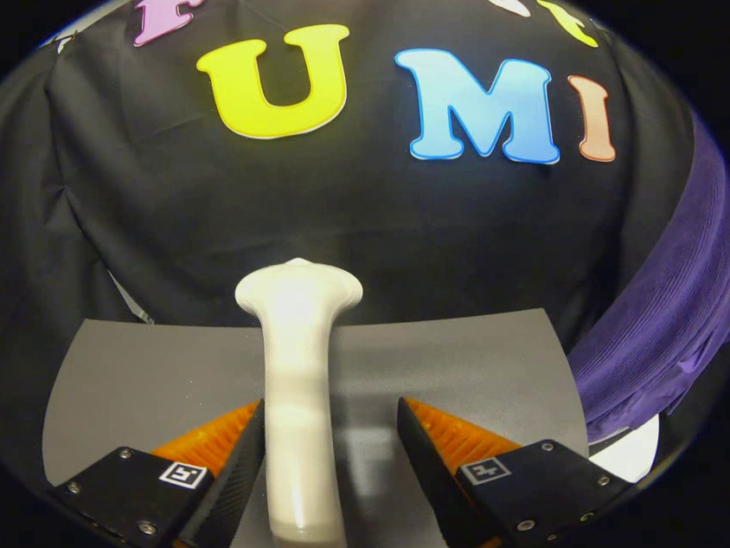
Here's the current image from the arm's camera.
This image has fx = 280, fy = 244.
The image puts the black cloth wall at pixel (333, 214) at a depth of 56.8 centimetres.
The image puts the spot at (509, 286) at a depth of 72.0 centimetres.
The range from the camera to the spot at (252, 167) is 47.0 centimetres.
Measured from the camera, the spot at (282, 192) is 51.8 centimetres away.
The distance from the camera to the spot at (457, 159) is 50.8 centimetres.
